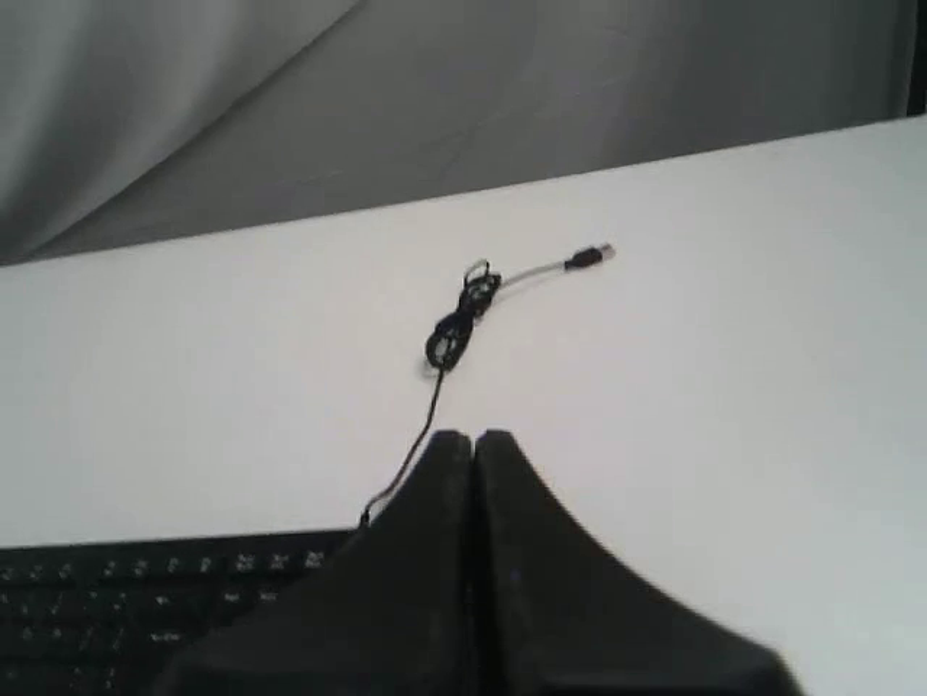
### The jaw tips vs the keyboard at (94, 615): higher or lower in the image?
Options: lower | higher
higher

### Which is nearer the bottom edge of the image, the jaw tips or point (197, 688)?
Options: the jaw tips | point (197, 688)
point (197, 688)

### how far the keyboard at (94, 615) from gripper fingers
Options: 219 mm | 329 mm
329 mm

